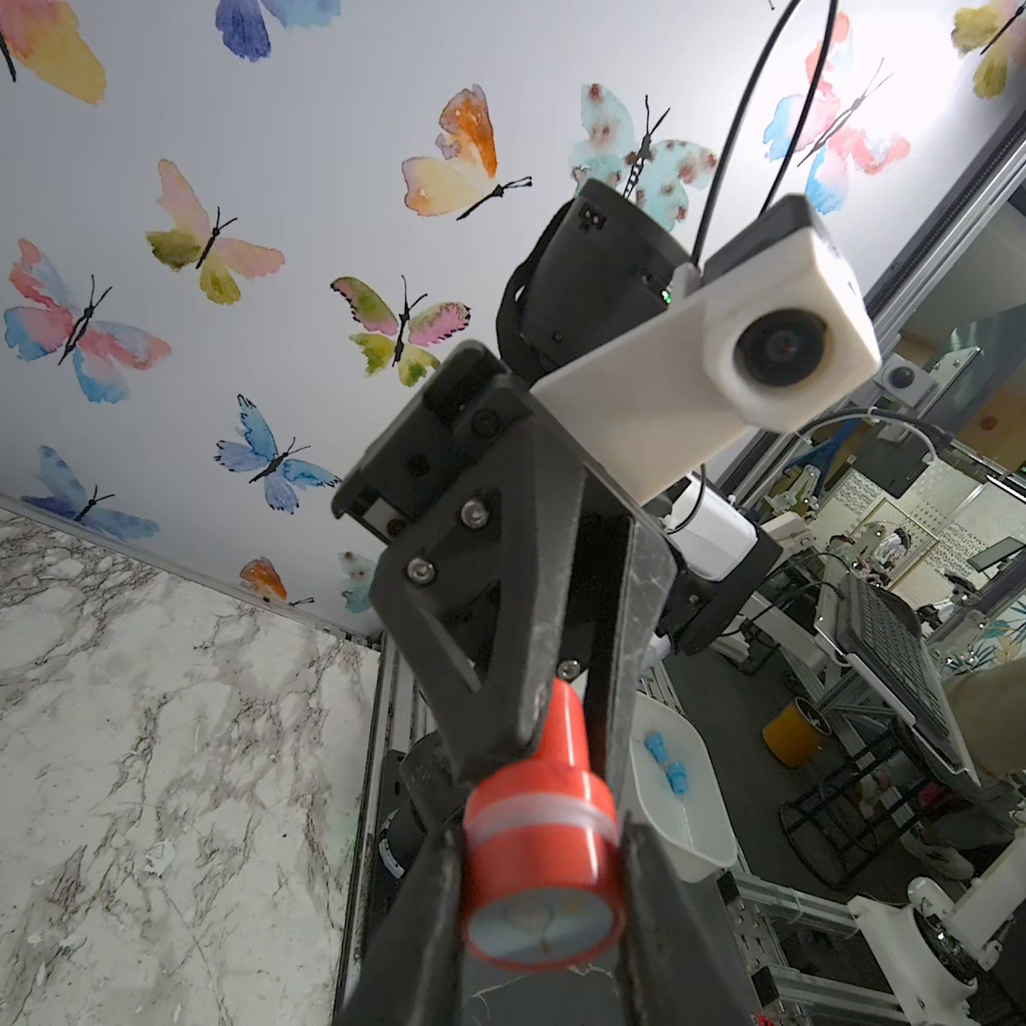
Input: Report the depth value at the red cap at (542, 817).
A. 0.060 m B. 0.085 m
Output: B
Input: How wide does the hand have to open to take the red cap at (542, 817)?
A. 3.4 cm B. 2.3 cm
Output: B
